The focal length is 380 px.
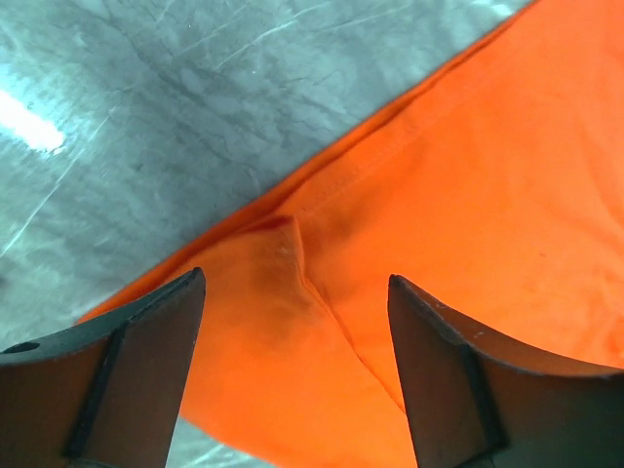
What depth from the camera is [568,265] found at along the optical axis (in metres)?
0.288

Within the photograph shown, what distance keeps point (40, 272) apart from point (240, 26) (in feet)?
0.411

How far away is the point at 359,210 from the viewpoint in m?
0.192

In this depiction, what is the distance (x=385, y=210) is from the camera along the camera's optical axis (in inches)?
7.81

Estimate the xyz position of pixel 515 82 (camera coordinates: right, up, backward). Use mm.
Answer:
(102, 77, -188)

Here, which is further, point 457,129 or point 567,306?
point 567,306

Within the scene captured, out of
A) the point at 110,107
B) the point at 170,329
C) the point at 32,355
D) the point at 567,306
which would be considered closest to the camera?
the point at 32,355

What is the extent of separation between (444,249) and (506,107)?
84mm

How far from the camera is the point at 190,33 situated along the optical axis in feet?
0.431

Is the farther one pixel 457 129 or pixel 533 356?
pixel 457 129

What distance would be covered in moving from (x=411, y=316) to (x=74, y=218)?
0.432ft

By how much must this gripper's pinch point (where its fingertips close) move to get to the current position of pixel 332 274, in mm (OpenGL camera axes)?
(18, -3, -57)

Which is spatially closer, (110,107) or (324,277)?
(110,107)

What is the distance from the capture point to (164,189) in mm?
155

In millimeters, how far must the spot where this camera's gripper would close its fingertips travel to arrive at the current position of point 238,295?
52

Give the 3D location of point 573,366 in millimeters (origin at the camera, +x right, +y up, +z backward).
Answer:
(48, -24, -69)

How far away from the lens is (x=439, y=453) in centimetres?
9.1

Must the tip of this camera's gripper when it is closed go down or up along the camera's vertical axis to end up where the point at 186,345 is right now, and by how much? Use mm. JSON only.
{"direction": "down", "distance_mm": 19}

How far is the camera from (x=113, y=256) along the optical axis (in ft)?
0.532

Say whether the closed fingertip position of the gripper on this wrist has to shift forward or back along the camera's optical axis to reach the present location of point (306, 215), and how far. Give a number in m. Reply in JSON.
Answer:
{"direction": "forward", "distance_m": 0.033}

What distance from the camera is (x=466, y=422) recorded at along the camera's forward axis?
0.074 meters

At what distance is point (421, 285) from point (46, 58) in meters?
0.213

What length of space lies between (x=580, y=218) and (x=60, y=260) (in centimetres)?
31.2

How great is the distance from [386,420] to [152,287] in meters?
0.228

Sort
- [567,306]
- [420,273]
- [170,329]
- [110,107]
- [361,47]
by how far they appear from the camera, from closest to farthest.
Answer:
[170,329] < [110,107] < [361,47] < [420,273] < [567,306]

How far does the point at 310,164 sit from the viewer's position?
0.172 meters

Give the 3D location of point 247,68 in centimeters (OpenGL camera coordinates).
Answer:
(-2.4, 6.3, -14.3)
